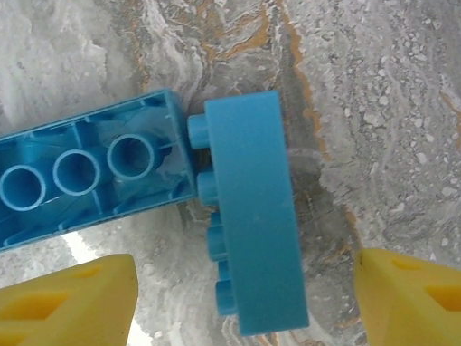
Is the blue brick at [254, 219] at a distance of less than 3 cm from the tips of the gripper fingers? Return JSON.
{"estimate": true}
